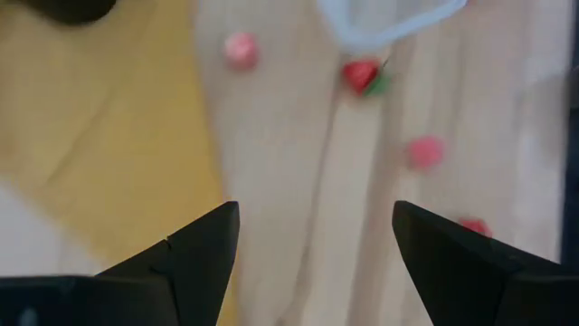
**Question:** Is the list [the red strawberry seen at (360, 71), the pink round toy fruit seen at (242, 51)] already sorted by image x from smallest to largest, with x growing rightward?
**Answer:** no

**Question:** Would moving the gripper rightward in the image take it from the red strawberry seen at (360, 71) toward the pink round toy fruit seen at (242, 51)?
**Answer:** no

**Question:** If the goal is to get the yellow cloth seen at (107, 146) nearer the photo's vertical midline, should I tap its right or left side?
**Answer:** left

